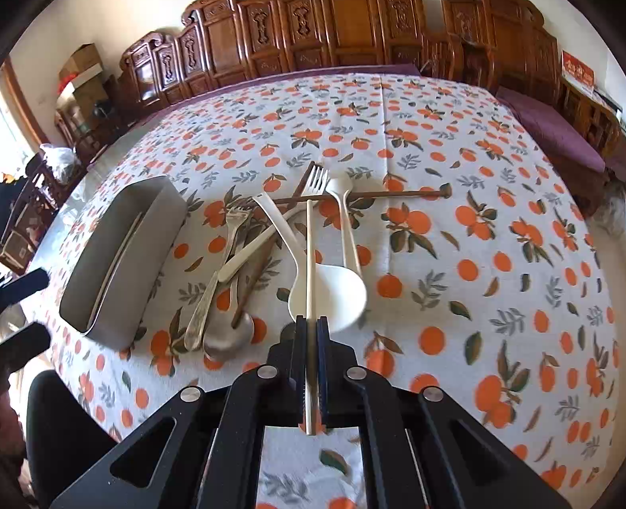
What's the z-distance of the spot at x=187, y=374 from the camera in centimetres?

17 cm.

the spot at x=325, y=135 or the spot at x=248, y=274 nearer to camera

The spot at x=248, y=274.

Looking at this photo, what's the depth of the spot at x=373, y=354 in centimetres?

16 cm.

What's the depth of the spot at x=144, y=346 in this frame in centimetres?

19 cm.

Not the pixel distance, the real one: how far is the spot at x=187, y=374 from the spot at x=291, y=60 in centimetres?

136 cm.

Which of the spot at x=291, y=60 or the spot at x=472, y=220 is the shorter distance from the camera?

The spot at x=472, y=220.

